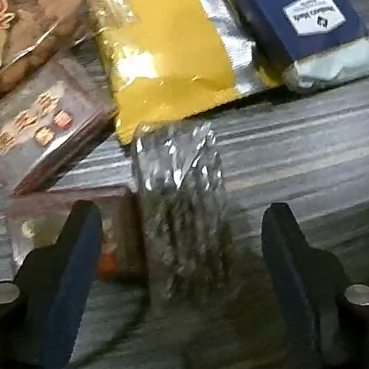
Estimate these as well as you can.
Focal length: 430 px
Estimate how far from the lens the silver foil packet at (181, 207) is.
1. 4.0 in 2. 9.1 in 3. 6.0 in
3

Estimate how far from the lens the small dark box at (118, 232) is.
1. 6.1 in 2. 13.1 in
1

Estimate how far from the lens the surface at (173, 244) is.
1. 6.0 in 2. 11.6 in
1

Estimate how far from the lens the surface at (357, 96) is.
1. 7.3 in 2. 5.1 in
1

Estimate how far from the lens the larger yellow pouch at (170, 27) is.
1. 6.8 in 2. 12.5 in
1

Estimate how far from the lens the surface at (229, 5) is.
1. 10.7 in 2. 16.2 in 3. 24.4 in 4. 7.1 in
4

